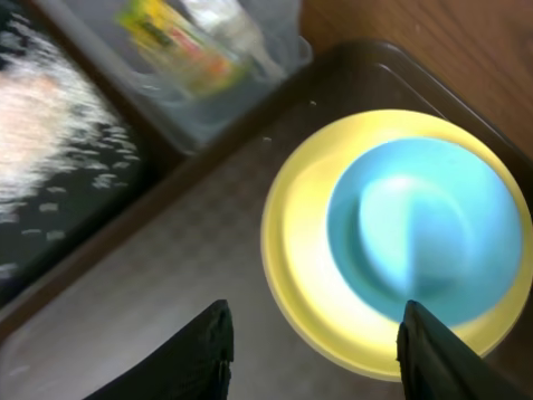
Which way should the gripper drift, left or right, to bump into the black tray @ x=62, y=341? left
If you swept your gaze across the photo from one side edge to the other, which edge, right or left, should you start from to reach the bowl @ x=424, y=227 as late as possible? left
Moving the bowl @ x=424, y=227 which way, left or right, would make it less off-centre in the picture? left
If I flick the black tray @ x=62, y=341 sideways toward whichever left-or-right border of the image is farthest, does it go right or left? right
